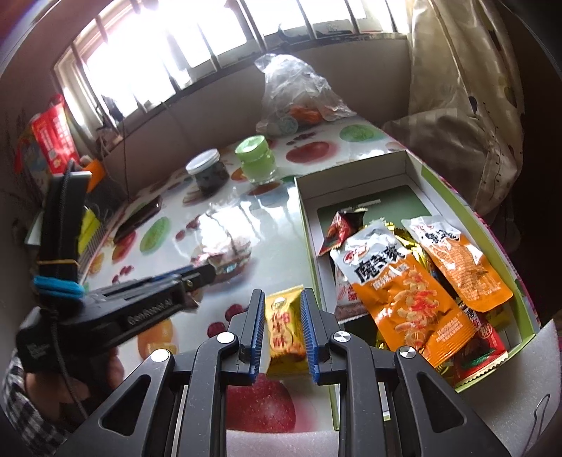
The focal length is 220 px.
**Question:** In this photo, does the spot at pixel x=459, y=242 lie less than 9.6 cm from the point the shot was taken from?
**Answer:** No

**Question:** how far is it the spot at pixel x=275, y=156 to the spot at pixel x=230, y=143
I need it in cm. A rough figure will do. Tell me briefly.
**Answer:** Approximately 26 cm.

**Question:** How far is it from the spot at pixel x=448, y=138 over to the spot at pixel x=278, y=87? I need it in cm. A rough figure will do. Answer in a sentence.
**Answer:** I'd say 42 cm.

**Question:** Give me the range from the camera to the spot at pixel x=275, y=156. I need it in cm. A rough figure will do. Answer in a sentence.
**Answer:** I'd estimate 40 cm.

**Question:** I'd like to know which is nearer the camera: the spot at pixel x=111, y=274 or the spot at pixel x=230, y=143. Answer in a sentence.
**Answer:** It looks like the spot at pixel x=111, y=274 is nearer.

